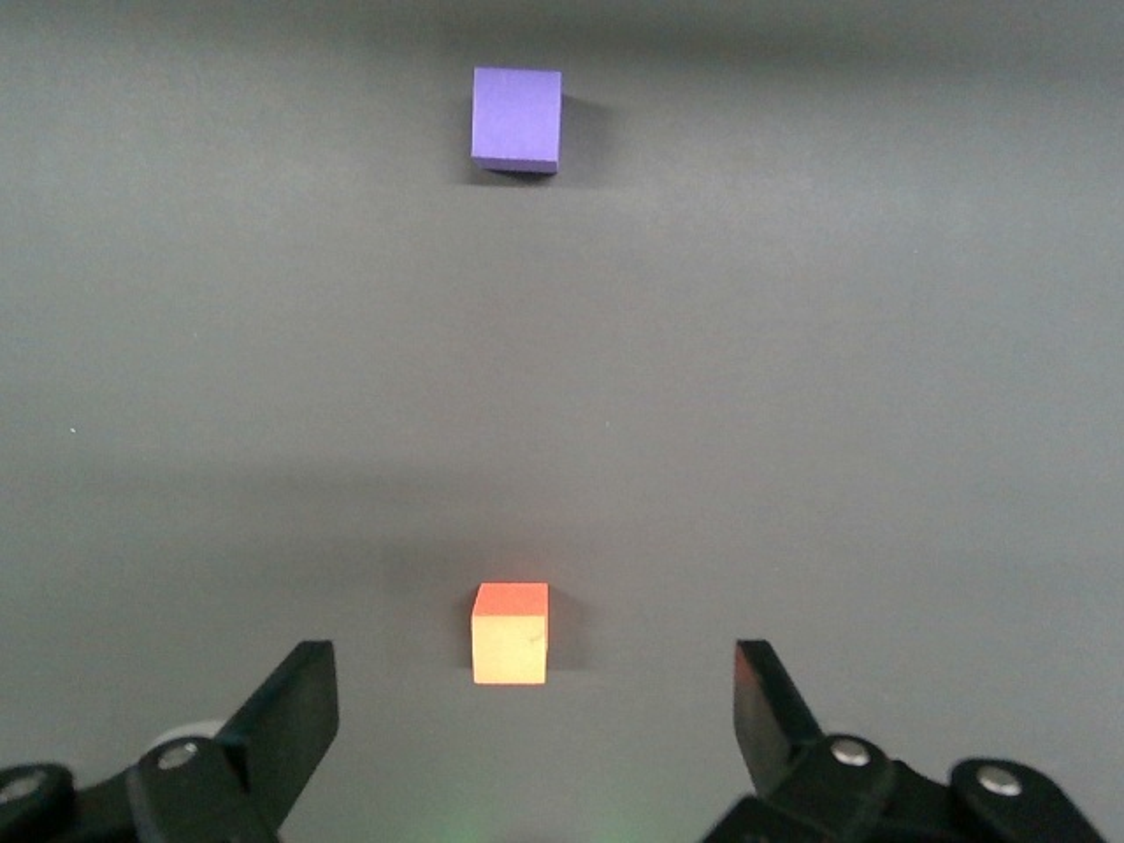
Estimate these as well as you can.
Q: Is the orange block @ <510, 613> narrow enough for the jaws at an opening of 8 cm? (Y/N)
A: Y
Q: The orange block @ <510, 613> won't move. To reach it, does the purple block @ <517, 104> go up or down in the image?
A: down
